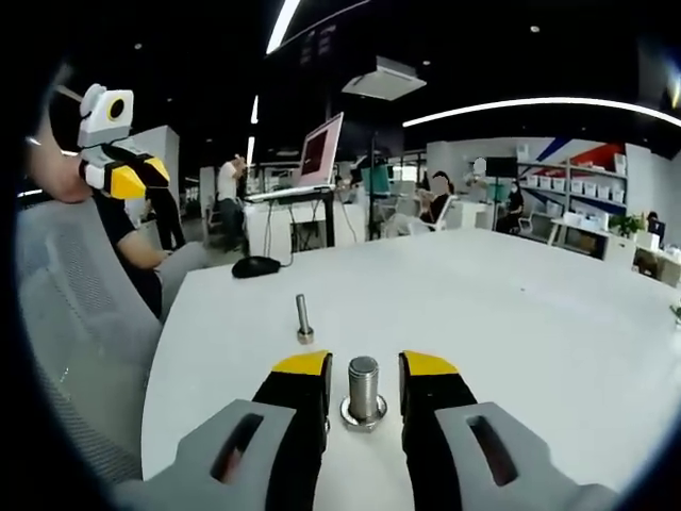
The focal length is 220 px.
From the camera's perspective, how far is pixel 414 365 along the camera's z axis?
0.091m

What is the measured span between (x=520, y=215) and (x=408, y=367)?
4375mm

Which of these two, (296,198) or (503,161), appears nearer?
(296,198)

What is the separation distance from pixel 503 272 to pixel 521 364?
318 millimetres

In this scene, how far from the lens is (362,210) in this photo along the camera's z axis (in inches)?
91.17

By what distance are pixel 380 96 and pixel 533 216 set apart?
362.0 centimetres

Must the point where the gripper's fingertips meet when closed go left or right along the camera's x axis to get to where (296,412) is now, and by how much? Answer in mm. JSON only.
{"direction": "left", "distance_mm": 30}

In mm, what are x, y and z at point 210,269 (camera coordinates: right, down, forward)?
(-363, 40, 467)

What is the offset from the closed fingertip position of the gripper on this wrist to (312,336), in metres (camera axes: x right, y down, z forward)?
(-0.063, 0.040, 0.114)

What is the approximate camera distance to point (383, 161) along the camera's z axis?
195.7 centimetres

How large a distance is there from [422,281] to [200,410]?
1.284 ft

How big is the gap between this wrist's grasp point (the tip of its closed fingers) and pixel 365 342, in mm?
121

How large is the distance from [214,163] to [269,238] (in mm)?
3861

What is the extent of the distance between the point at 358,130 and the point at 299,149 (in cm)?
336.8

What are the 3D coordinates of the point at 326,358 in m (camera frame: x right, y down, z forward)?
(-0.014, 0.048, 0.095)

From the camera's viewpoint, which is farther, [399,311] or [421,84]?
[421,84]

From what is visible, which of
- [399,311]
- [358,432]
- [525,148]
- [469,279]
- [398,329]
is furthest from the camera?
[525,148]

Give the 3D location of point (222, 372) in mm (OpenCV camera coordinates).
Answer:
(-137, 121, 175)

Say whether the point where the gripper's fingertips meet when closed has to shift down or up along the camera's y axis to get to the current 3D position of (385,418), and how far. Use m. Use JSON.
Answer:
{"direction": "down", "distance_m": 0.073}

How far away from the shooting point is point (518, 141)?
353.4 centimetres

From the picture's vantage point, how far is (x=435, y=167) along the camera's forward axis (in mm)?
5472

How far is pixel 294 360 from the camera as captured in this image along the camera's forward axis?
0.091 metres

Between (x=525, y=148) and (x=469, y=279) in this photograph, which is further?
(x=525, y=148)

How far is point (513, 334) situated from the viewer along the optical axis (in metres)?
0.222

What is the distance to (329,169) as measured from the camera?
0.650m

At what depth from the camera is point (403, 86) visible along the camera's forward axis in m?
2.575

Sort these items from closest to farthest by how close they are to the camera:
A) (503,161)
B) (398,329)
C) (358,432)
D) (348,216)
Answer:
1. (358,432)
2. (398,329)
3. (348,216)
4. (503,161)
